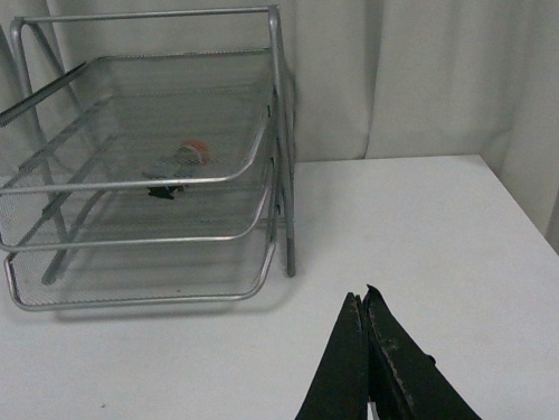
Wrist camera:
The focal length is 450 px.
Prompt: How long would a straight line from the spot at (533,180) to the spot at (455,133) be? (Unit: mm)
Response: Approximately 135 mm

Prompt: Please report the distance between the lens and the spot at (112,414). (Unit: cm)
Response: Approximately 38.1 cm

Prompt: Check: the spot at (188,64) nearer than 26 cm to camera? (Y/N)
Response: N

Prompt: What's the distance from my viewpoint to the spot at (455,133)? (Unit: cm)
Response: Approximately 68.0 cm

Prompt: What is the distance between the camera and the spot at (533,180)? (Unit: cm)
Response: Approximately 64.4 cm

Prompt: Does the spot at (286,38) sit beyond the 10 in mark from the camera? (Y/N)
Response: Y

